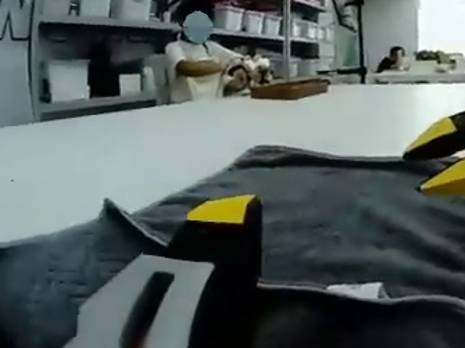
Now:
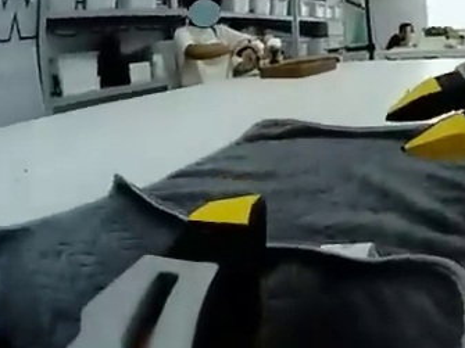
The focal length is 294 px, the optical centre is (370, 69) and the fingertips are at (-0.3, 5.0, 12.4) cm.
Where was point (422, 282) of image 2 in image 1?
[436, 322]
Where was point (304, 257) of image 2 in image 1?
[310, 298]
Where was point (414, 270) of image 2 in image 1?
[427, 311]
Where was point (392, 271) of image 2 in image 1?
[404, 311]
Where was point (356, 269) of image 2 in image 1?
[366, 311]
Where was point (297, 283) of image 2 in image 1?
[305, 325]
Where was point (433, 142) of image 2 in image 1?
[447, 184]
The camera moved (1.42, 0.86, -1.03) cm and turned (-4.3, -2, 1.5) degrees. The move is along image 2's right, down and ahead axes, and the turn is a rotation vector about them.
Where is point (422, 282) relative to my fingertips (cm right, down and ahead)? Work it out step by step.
In image 1: (436, 322)
Lens distortion: too large to triangulate
Estimated depth ~ 13.2 cm
Right of the camera ~ 2.9 cm
Down from the camera ~ 12.0 cm
Offset = (right, down, depth) - fingertips = (2.9, 12.0, 13.2) - (-0.3, 5.0, 12.4) = (3.2, 7.0, 0.8) cm
Is that point where the fingertips would close? no
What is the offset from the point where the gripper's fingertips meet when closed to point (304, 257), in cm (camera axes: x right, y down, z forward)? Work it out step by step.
In image 1: (310, 298)
Lens distortion: large, but it mostly cancels out here
Without the rotation = (310, 298) rotated by (4.3, 2, -1.5) degrees = (329, 264)
Disparity in x = 329 - 304 = 25 px
Pixels from centre = 329 - 370 = -41 px
Depth = (focal length * move right - pixels from centre * move ahead) / disparity = (294 * 1.42 - (-41) * (-1.03)) / 25 = (417.48 - 42.23) / 25 = 375.25 / 25 = 15.0 cm
Right of the camera ~ -4.0 cm
Down from the camera ~ 11.5 cm
Offset = (right, down, depth) - fingertips = (-4.0, 11.5, 15.0) - (-0.3, 5.0, 12.4) = (-3.7, 6.5, 2.6) cm
Is that point where the fingertips would close? no
